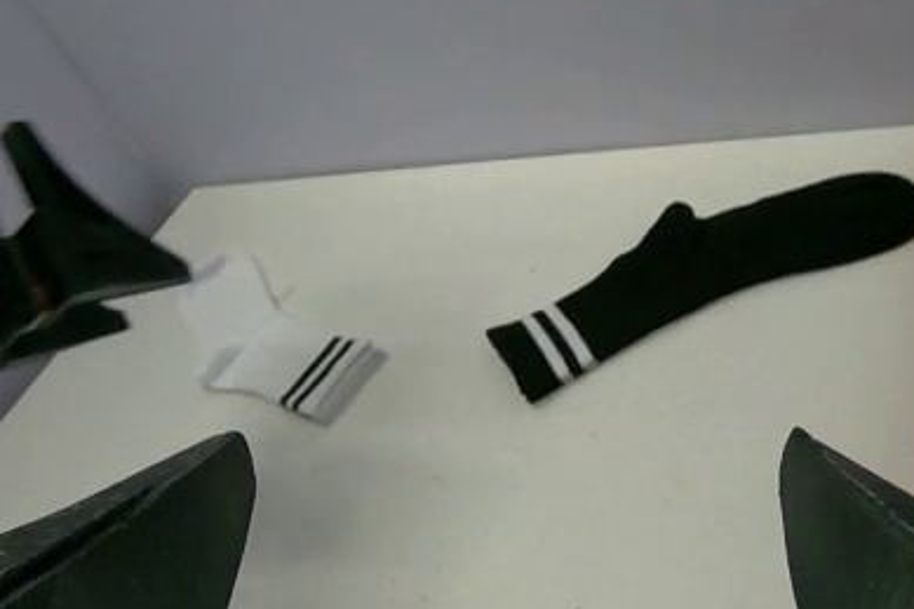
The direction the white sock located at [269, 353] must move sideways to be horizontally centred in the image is right.
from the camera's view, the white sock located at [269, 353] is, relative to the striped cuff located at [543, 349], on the left.
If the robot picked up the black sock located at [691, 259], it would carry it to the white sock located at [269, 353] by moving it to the left in the frame.
